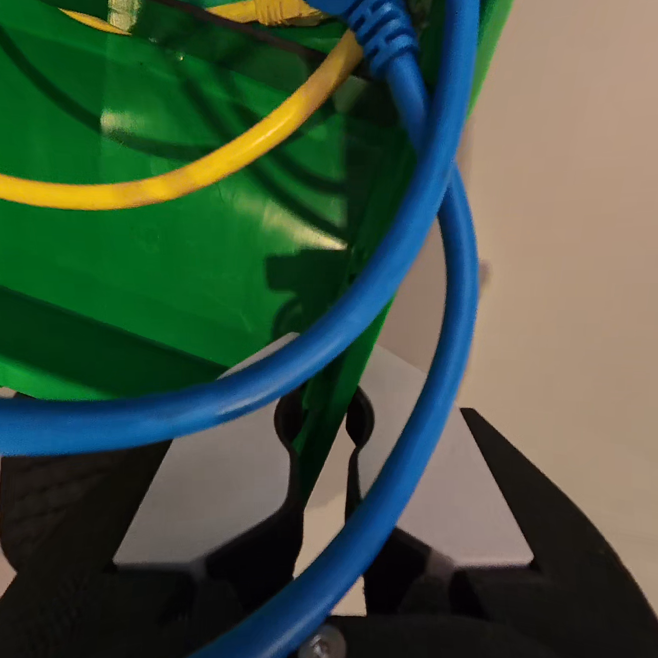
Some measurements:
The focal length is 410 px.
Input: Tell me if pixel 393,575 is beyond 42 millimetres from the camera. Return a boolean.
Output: true
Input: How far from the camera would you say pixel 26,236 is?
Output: approx. 198 millimetres
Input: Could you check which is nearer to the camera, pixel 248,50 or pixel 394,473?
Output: pixel 394,473
